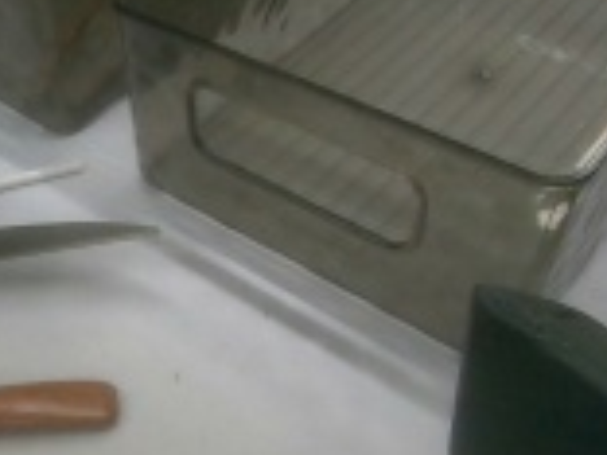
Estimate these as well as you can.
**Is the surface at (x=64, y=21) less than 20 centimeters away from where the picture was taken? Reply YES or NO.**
NO.

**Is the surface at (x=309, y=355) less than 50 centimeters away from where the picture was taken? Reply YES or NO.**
YES.

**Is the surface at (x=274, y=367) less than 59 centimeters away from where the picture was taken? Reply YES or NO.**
YES.

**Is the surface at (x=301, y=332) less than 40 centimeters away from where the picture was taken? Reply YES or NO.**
YES.

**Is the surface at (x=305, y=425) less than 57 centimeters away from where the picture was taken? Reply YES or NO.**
YES.

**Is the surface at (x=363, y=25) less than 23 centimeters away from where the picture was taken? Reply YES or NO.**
NO.

